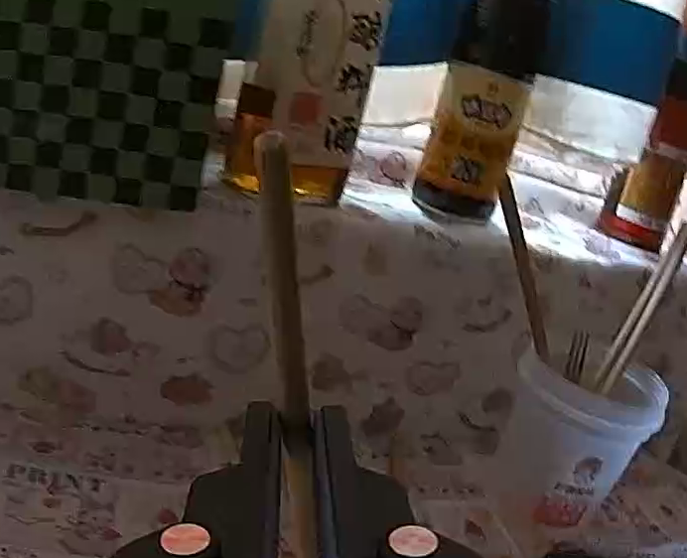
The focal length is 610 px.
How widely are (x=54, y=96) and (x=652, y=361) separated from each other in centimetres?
47.3

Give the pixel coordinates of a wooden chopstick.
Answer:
[282, 277]

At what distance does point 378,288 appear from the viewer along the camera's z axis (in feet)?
1.16

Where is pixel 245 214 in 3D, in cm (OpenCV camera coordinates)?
(-5.1, -3.3, 31.4)

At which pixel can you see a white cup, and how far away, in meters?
[585, 426], 0.303 meters

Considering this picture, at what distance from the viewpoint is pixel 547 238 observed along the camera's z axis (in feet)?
1.35

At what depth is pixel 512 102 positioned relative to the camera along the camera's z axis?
0.37 metres

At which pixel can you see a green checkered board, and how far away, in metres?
[49, 69], 0.233 metres

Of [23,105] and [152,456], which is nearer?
[23,105]

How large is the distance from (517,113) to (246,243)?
195 mm

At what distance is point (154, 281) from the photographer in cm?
30.6

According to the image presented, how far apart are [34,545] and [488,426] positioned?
0.31m

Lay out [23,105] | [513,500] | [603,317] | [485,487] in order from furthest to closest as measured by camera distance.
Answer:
1. [603,317]
2. [485,487]
3. [513,500]
4. [23,105]

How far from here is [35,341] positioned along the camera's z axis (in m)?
0.30

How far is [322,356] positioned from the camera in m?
0.36

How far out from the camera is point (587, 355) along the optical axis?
0.38 m

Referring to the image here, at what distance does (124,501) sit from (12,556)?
7.0 cm

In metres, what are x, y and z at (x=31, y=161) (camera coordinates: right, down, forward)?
(-0.142, -0.054, 0.249)

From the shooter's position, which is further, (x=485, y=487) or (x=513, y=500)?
(x=485, y=487)

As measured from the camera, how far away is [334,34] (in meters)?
0.30
